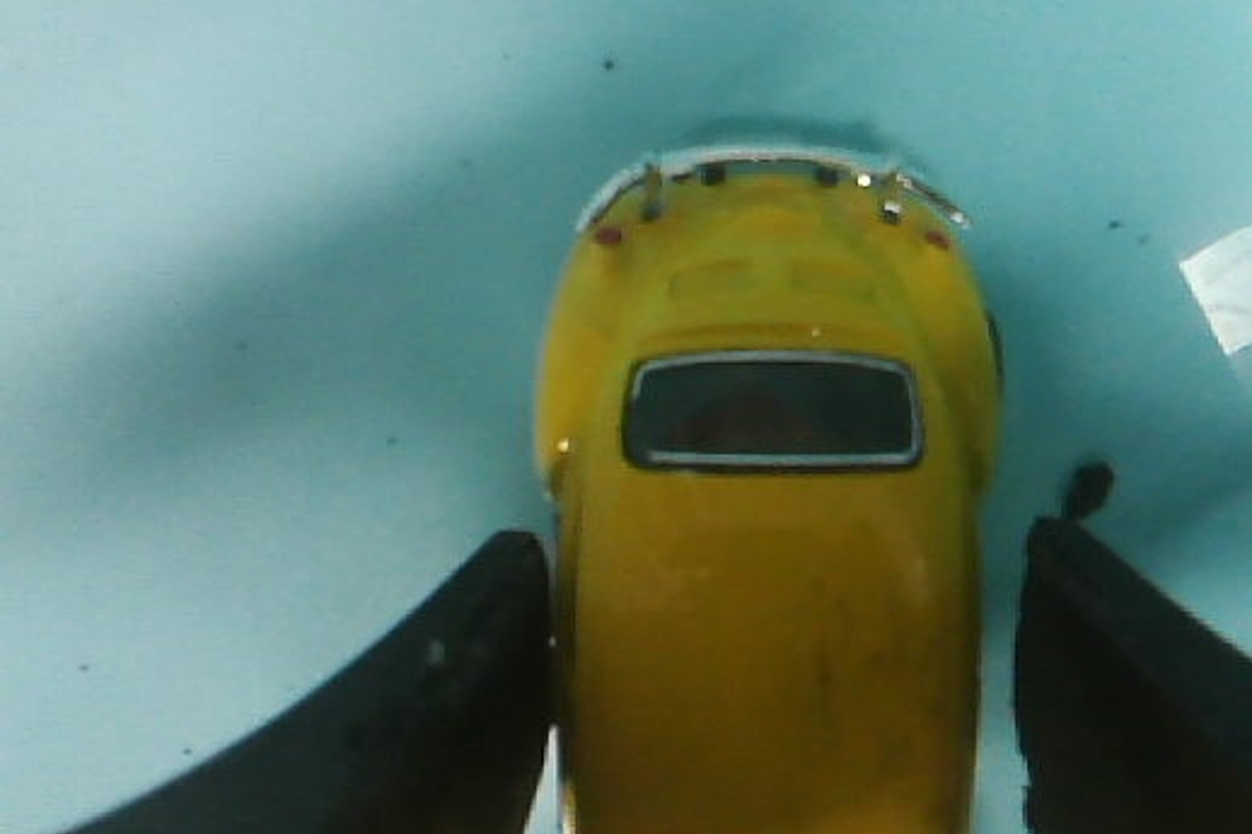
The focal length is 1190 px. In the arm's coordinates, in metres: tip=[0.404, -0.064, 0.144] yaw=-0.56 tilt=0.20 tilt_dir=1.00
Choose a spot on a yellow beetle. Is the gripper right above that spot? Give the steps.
Yellow beetle: pixel (767, 595)
Where the gripper would land: (770, 670)
Offset right in the picture ≈ -0.001 m
Offset up in the picture ≈ 0.013 m
Picture right, in the arm's axes = (cos(yaw), sin(yaw)) = (cos(-0.56), sin(-0.56)) = (0.847, -0.531)
Picture up, in the arm's axes = (-sin(yaw), cos(yaw)) = (0.531, 0.847)
Move = offset right × picture right + offset up × picture up = -0.001 × (0.847, -0.531) + 0.013 × (0.531, 0.847) = (0.006, 0.012) m
New position = tip + move = (0.404, -0.064) + (0.006, 0.012) = (0.410, -0.052) m
Length of the move = √(0.006² + 0.012²) = 0.013 m
Lined up (within 0.02 m)? 0.013 < 0.02, so yes
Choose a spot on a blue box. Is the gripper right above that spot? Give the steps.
Blue box: pixel (288, 88)
Where the gripper would land: (770, 670)
Offset right in the picture ≈ -0.053 m
Offset up in the picture ≈ 0.054 m
Picture right, in the arm's axes = (cos(yaw), sin(yaw)) = (cos(-0.56), sin(-0.56)) = (0.847, -0.531)
Picture up, in the arm's axes = (-sin(yaw), cos(yaw)) = (0.531, 0.847)
Move = offset right × picture right + offset up × picture up = -0.053 × (0.847, -0.531) + 0.054 × (0.531, 0.847) = (-0.016, 0.074) m
New position = tip + move = (0.404, -0.064) + (-0.016, 0.074) = (0.388, 0.010) m
Length of the move = √((-0.016)² + 0.074²) = 0.076 m
Lined up (within 0.02 m)? 0.076 ≥ 0.02, so no
